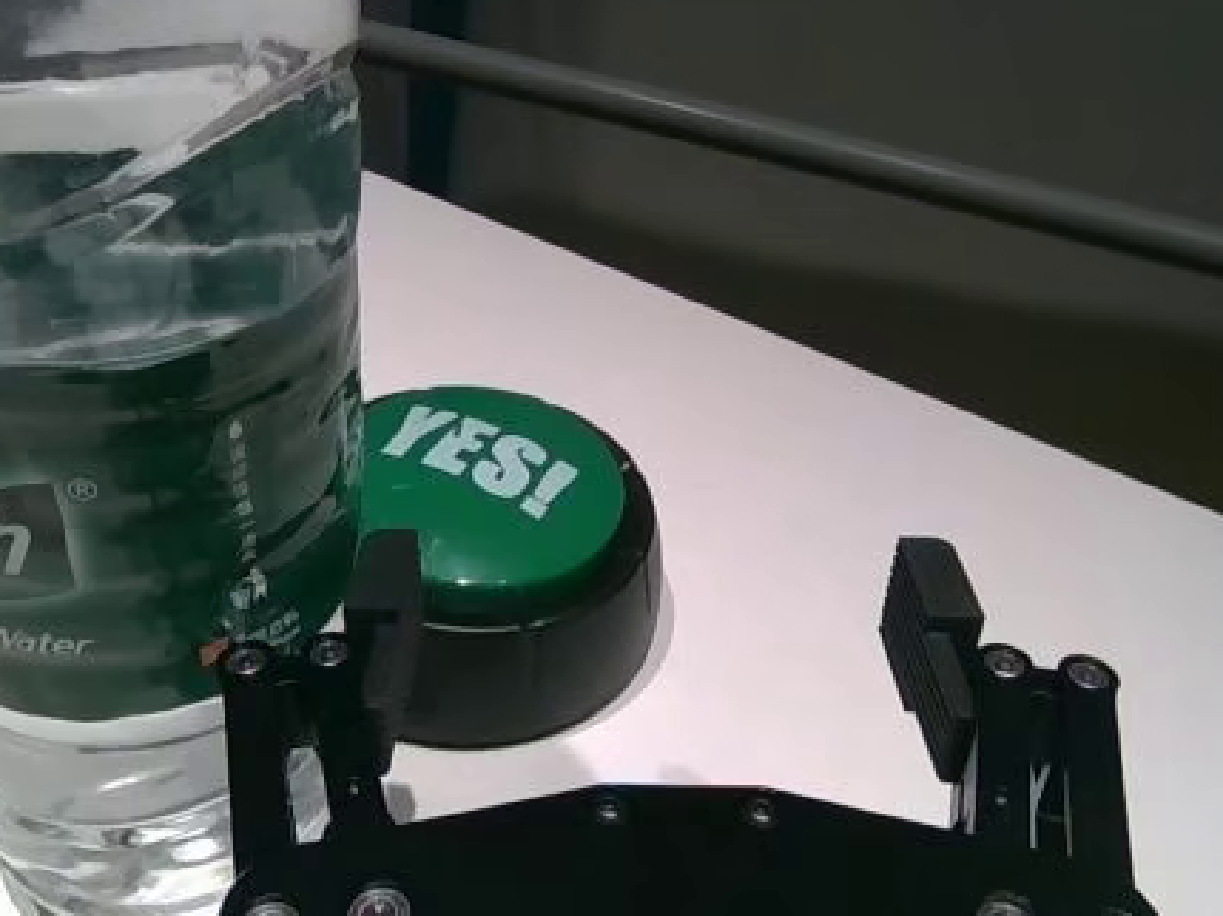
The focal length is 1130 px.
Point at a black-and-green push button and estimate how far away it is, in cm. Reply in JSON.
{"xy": [527, 507], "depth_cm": 24.4}
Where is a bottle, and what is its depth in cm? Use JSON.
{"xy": [15, 1], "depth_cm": 9.8}
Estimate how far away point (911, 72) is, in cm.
76.1
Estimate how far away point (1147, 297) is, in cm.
81.1
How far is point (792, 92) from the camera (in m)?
0.80
